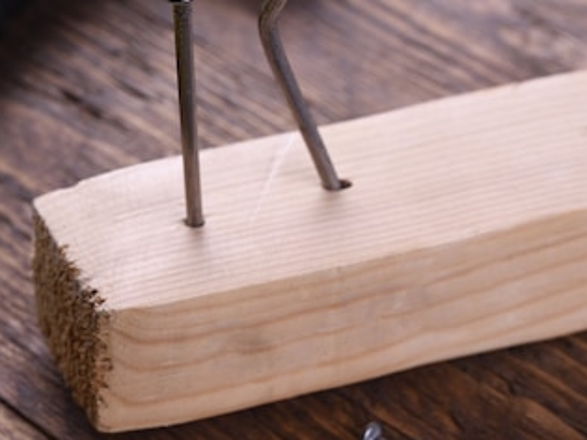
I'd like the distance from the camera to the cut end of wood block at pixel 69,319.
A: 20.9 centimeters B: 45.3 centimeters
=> B
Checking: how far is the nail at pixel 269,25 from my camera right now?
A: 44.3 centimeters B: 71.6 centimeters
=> A
